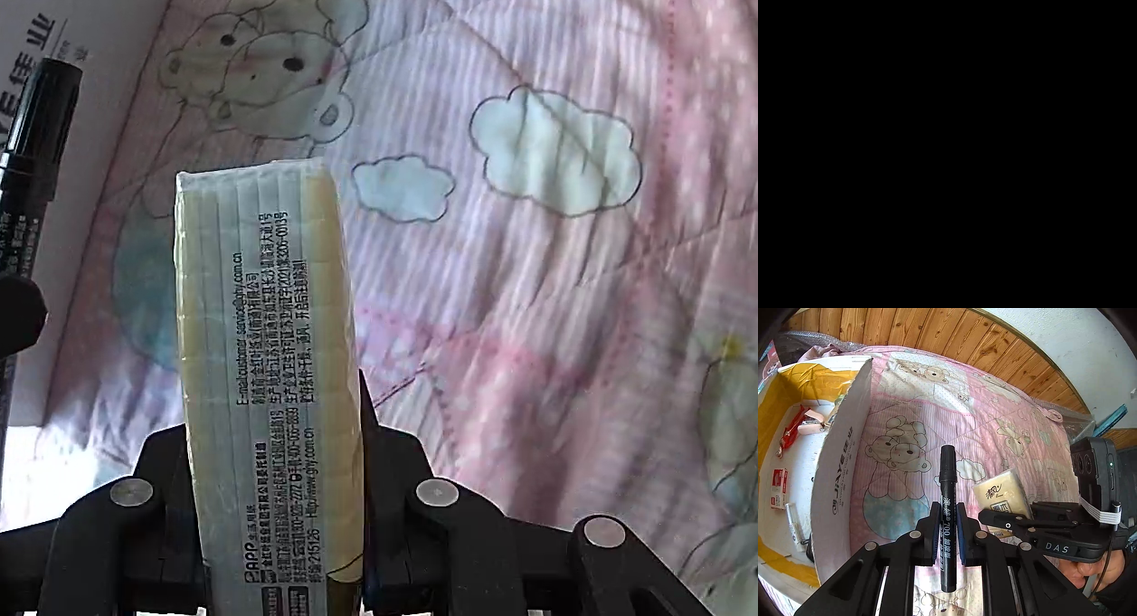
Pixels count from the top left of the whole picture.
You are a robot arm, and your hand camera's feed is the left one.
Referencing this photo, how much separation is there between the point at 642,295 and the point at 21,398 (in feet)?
0.938

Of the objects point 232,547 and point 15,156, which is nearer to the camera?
point 232,547

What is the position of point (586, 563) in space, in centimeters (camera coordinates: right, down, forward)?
(3.1, 3.7, 7.0)

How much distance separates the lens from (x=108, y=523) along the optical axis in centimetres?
6.9

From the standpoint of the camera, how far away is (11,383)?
0.385 ft

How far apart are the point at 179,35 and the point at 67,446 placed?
22.9 centimetres

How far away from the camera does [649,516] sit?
0.565 ft

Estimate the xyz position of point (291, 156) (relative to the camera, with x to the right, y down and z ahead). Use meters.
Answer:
(-0.036, -0.064, 0.227)

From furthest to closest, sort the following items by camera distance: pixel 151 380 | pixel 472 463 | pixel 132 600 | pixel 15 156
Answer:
pixel 151 380, pixel 472 463, pixel 15 156, pixel 132 600

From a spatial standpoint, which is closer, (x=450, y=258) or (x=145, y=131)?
(x=450, y=258)

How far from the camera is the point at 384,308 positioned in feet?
0.686

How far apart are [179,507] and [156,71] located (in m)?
0.252

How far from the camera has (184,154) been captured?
0.244 metres

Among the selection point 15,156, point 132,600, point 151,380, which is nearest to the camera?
point 132,600

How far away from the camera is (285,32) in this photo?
0.762ft

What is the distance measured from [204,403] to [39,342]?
228mm

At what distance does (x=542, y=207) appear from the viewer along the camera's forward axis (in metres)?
0.192

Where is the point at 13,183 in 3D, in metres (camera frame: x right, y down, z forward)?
(-0.084, -0.028, 0.107)

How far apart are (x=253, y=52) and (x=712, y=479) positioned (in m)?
0.264

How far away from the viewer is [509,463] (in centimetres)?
18.8

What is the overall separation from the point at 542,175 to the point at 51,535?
184 millimetres

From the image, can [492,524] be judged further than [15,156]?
No

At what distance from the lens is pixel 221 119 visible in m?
0.239
